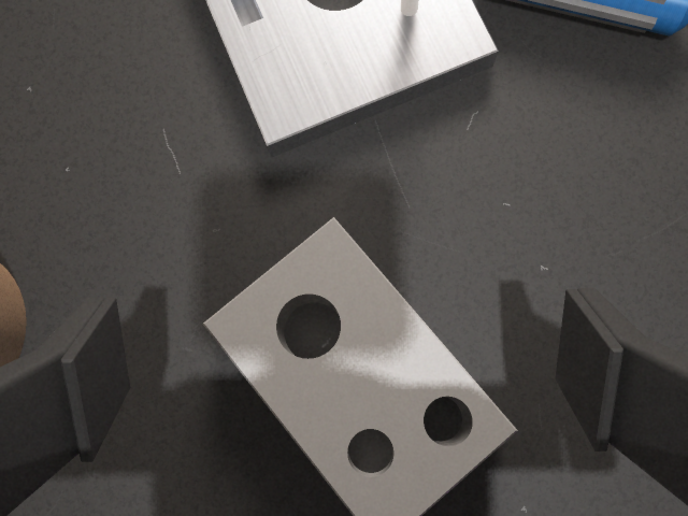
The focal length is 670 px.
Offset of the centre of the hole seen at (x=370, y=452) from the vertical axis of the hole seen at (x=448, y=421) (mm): 22 mm
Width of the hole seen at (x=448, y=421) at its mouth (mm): 13 mm
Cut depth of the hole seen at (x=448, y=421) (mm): 21 mm
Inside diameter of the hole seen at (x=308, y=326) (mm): 18 mm
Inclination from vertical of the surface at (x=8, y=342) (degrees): 5 degrees
